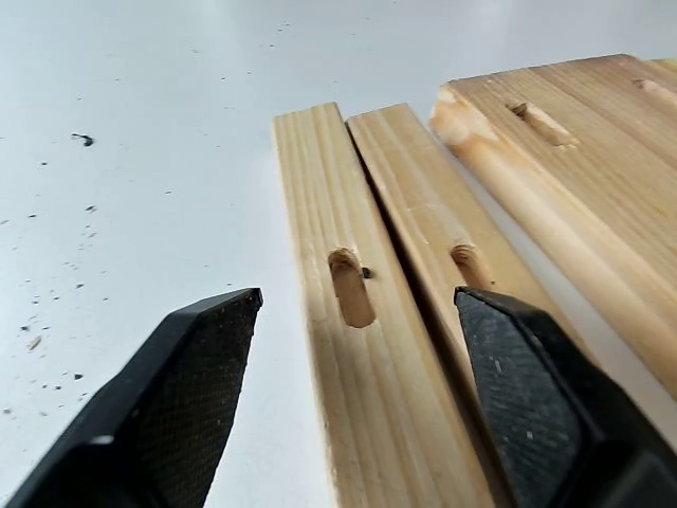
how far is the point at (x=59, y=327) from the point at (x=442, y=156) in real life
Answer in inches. Estimated: 6.3 in.
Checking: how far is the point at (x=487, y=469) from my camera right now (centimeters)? 7.7 cm or so.
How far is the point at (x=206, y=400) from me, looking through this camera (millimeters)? It's 68 mm away.
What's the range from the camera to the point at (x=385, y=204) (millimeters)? The camera is 129 mm from the point at (x=385, y=204).
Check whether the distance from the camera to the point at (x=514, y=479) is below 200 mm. yes
